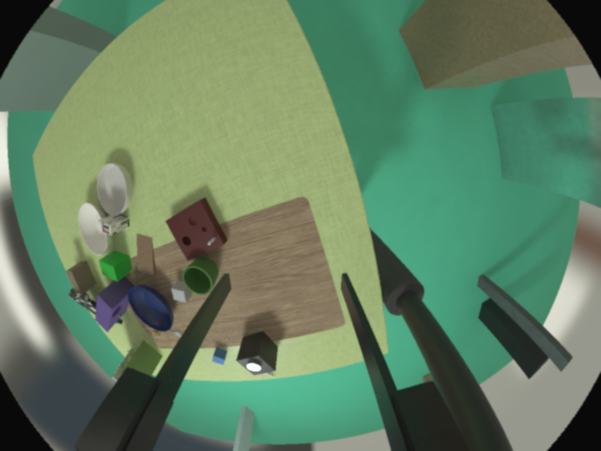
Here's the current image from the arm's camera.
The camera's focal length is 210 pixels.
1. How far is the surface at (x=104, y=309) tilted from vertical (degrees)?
89
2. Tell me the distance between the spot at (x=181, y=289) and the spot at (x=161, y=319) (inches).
6.6
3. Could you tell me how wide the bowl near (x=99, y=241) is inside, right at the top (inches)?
4.8
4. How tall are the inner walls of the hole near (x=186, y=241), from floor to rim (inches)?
0.5
